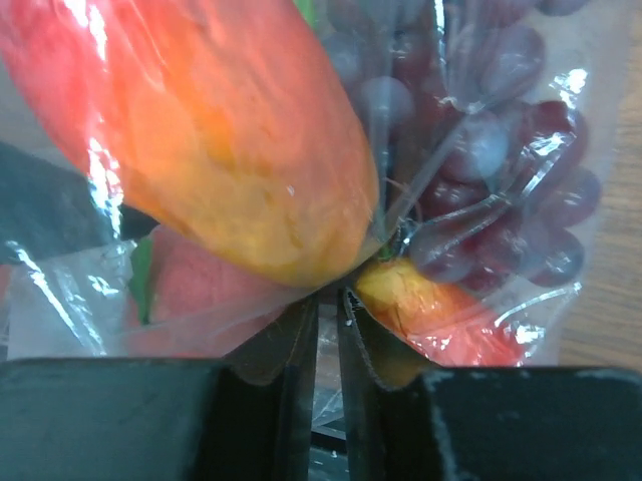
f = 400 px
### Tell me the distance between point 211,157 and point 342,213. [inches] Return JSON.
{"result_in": 1.5}

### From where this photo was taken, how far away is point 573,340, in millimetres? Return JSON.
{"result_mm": 181}

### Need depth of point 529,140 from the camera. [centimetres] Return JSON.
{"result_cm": 13.0}

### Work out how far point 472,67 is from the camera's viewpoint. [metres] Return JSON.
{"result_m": 0.127}

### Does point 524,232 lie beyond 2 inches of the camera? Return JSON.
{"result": true}

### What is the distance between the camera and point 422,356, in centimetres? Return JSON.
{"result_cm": 8.5}

